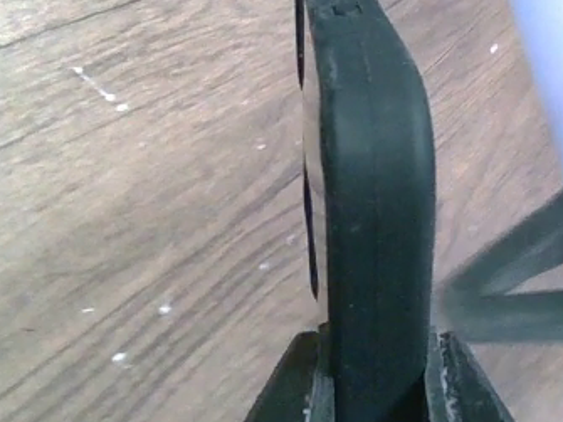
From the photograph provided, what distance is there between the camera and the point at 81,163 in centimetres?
34.0

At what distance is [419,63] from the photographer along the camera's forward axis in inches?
20.23

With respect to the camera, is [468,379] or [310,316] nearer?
[468,379]

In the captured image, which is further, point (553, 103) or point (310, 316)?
point (553, 103)

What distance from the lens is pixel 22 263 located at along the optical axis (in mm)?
324

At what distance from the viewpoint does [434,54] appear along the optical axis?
20.67 inches

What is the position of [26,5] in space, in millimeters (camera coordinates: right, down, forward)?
(-120, -97, 320)

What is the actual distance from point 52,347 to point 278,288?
137 millimetres

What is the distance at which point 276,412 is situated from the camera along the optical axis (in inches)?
2.79

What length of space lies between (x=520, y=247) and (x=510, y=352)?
0.474 meters

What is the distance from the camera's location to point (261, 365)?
16.34 inches

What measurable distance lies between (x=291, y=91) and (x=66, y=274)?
17.6 centimetres

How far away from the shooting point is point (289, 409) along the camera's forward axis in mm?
71

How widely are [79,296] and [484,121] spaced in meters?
0.385

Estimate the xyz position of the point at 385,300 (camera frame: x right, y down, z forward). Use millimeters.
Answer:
(12, 10, 73)

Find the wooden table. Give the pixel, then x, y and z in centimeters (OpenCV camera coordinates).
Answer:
[47,172], at (-10.9, -1.9, 32.9)

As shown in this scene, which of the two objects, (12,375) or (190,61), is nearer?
(12,375)

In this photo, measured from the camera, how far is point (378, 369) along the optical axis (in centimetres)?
7.7
